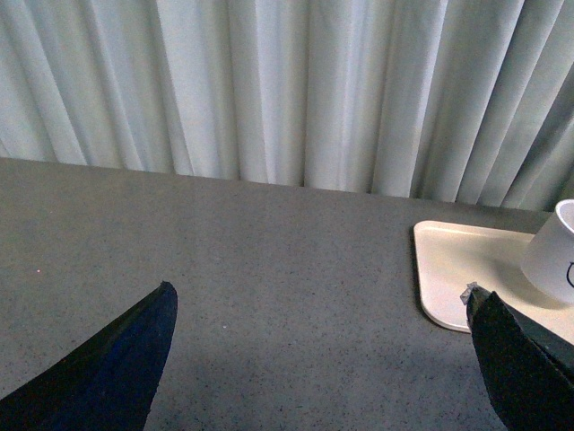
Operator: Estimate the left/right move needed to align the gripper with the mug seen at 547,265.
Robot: Right 28.1 centimetres
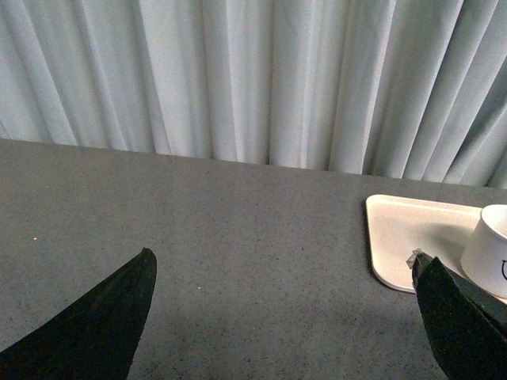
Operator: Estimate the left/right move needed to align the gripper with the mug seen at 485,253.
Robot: Right 28.0 centimetres
